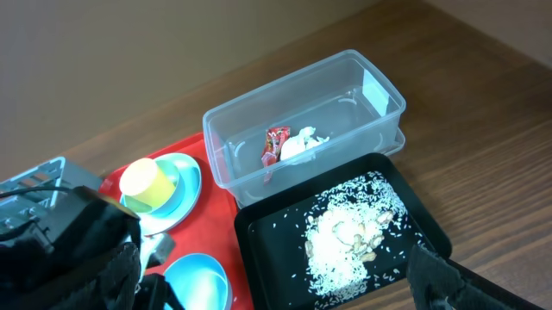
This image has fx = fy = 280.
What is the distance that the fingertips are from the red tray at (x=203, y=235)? 43 cm
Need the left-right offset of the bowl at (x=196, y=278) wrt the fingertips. 12 cm to the left
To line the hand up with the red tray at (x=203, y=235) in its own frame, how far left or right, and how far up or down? 12 cm to the left; 26 cm down
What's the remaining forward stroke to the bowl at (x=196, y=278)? 25 cm
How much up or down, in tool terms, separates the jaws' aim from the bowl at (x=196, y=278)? 29 cm down
